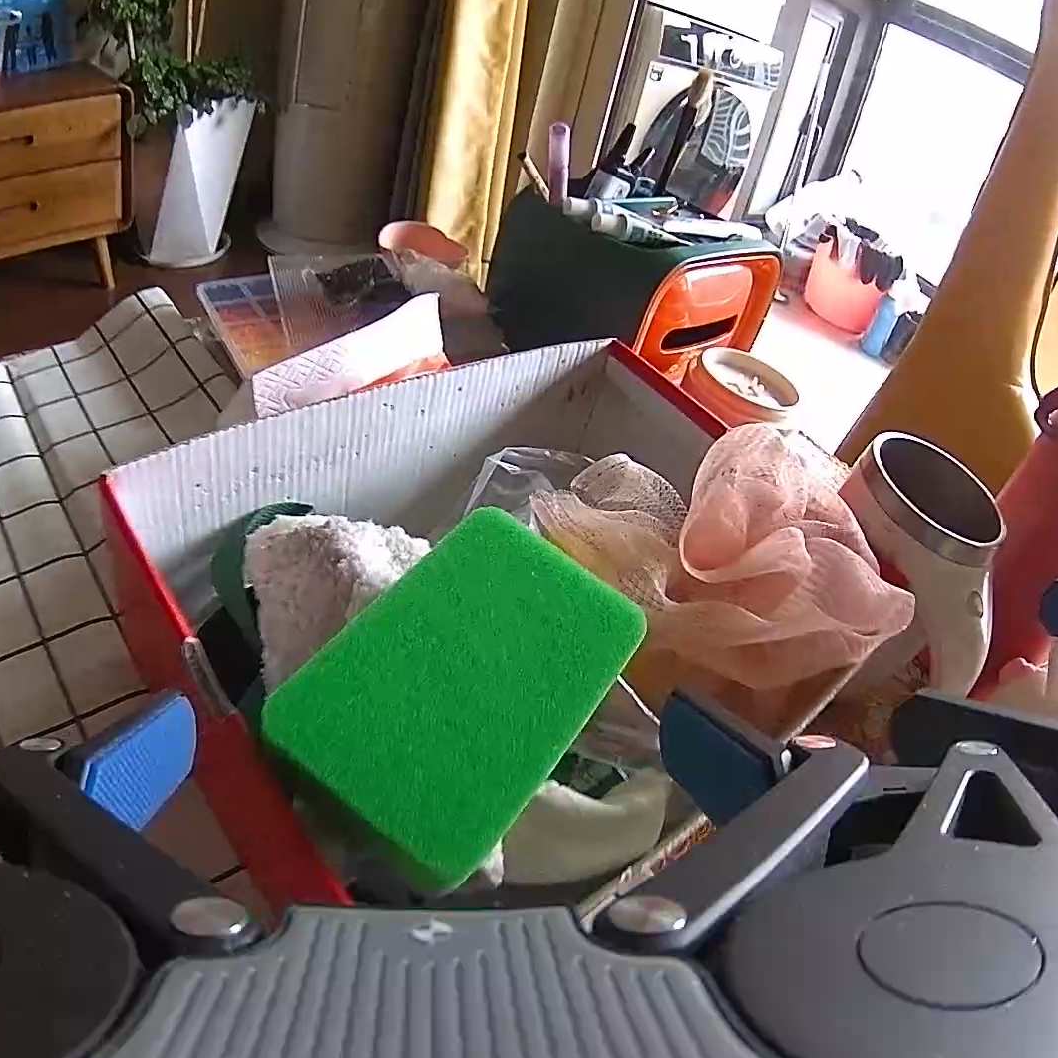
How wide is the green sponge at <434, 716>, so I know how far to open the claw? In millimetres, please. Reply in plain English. Approximately 66 mm.
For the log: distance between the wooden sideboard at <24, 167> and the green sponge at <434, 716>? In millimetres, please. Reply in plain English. It's about 1443 mm.
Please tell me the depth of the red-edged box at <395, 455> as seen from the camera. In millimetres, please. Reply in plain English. Depth: 340 mm.
